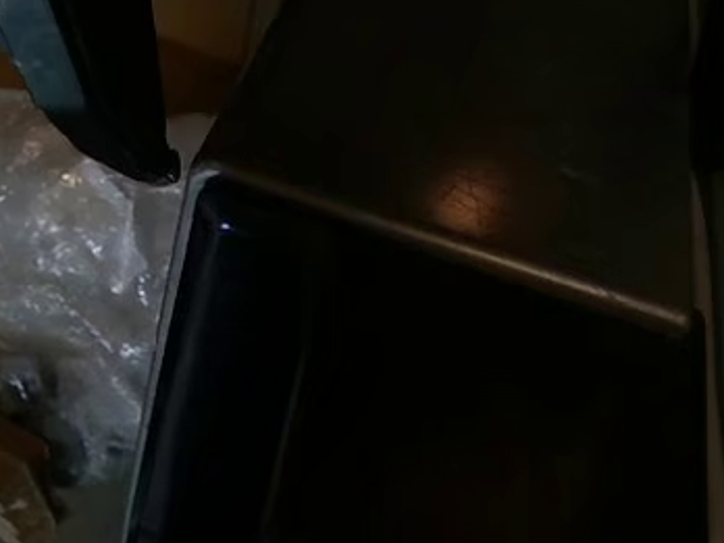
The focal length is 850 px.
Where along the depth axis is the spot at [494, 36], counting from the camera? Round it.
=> 10 cm.
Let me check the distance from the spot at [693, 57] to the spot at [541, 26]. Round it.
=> 2 cm.
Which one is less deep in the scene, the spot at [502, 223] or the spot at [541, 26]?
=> The spot at [502, 223].
